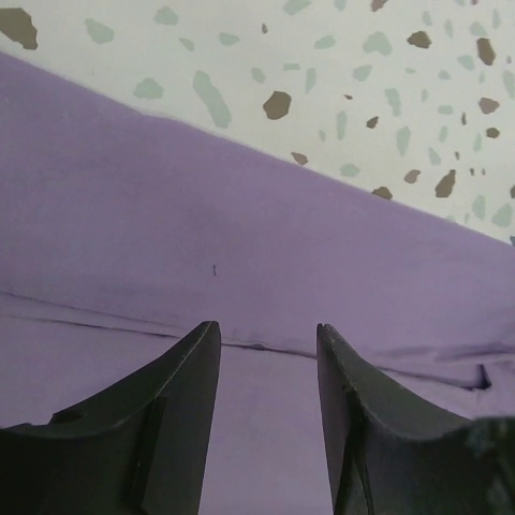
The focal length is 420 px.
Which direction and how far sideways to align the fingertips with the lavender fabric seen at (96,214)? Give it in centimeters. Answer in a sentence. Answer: The lateral offset of the lavender fabric seen at (96,214) from the gripper fingertips is 9.0 centimeters left.
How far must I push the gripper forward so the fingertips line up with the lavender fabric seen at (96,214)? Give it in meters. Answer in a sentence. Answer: Along the tool axis, the lavender fabric seen at (96,214) sits beyond the tool tip by 0.078 meters.
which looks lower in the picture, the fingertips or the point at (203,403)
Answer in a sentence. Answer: In the picture, the point at (203,403) appears lower than the fingertips.
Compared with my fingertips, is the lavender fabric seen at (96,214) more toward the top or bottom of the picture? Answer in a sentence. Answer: The lavender fabric seen at (96,214) is nearer the top of the picture than the fingertips.
